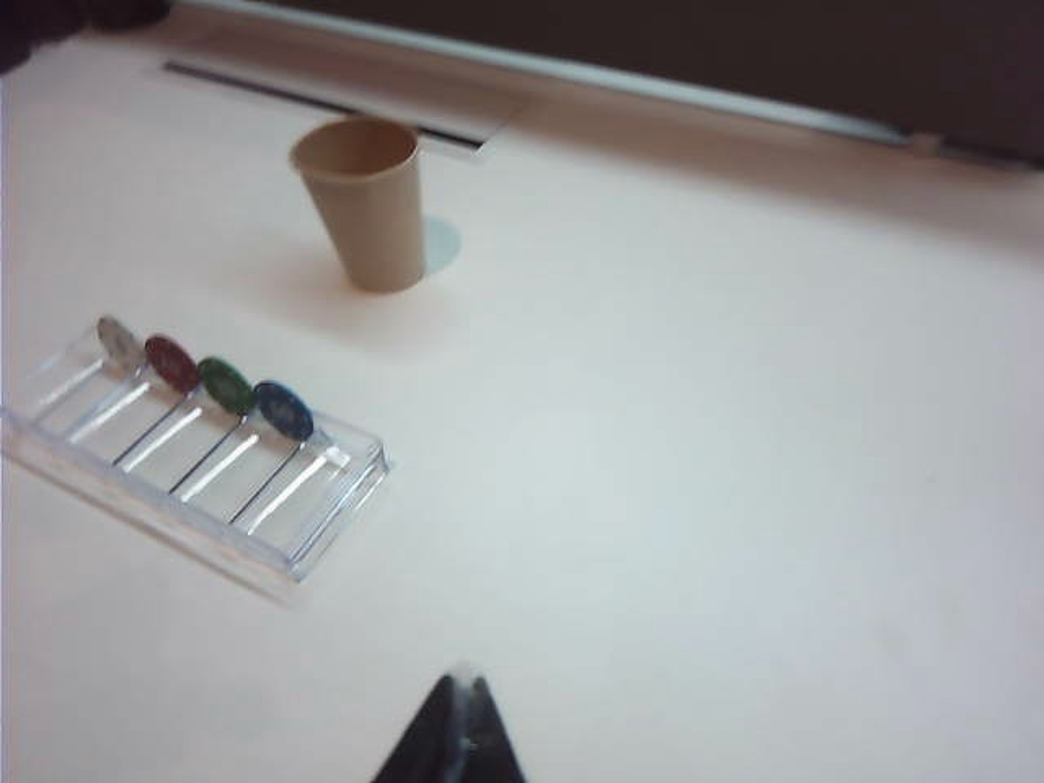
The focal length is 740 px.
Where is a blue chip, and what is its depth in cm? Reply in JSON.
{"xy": [281, 410], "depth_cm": 39.1}
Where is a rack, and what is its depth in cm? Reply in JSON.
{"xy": [198, 465], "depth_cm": 38.9}
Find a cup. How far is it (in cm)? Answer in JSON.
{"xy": [362, 203], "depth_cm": 42.6}
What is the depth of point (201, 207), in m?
0.56
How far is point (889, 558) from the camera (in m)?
0.35
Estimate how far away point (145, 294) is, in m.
0.49
